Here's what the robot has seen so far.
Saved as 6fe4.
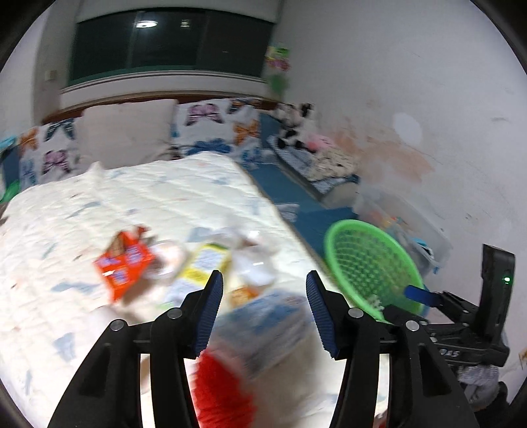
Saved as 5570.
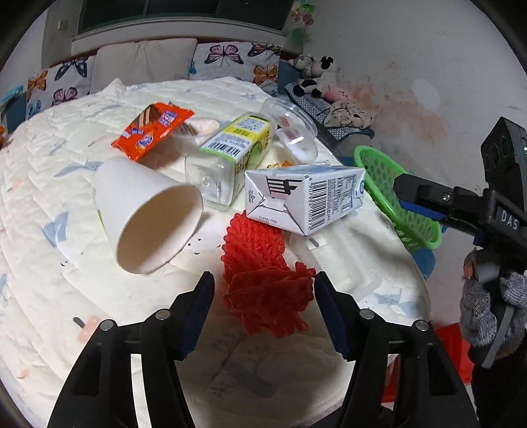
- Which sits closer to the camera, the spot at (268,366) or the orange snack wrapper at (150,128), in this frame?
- the spot at (268,366)
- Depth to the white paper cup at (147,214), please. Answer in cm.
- about 10.7 cm
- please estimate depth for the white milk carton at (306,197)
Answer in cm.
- about 12.4 cm
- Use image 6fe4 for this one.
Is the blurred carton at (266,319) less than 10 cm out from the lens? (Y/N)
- N
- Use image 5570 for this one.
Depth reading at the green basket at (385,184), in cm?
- about 46.2 cm
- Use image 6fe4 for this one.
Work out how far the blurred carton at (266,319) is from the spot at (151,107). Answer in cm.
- about 115.4 cm
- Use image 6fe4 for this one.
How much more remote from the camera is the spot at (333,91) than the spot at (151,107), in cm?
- about 24.2 cm
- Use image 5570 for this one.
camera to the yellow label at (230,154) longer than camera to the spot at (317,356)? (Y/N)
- Y
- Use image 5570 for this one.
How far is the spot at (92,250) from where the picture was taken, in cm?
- about 12.6 cm
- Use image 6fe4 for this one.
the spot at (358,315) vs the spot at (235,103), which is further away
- the spot at (235,103)
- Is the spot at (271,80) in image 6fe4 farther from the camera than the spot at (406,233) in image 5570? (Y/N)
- Y
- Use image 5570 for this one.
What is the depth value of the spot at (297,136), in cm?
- about 22.1 cm
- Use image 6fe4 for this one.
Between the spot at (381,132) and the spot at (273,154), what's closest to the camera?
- the spot at (381,132)
